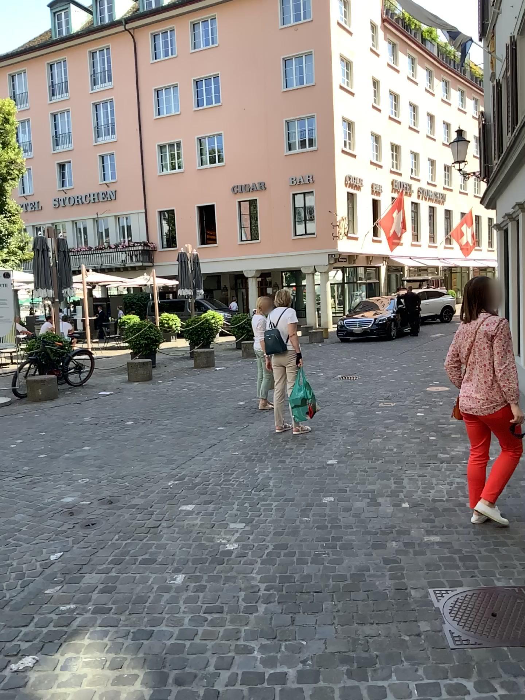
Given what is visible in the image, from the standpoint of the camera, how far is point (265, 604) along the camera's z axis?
2.97m

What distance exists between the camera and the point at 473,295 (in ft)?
11.8

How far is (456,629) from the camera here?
104 inches

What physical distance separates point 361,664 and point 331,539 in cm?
128

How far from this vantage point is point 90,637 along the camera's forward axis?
2779 mm

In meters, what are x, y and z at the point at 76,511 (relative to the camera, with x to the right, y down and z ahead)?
(-1.43, 1.25, 4.48)

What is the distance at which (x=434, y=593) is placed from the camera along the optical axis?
2959 mm

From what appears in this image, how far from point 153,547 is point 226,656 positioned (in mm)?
1298

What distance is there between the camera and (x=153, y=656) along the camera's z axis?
2611 mm

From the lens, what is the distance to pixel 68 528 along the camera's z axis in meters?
4.16

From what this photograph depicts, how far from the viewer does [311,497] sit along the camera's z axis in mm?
4496

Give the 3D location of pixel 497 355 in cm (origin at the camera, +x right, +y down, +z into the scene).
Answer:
(143, 5, 356)

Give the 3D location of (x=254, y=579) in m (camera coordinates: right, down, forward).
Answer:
(-0.05, 1.29, 3.24)

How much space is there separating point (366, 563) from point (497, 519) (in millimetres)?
988

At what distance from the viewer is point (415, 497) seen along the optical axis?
4.34 meters
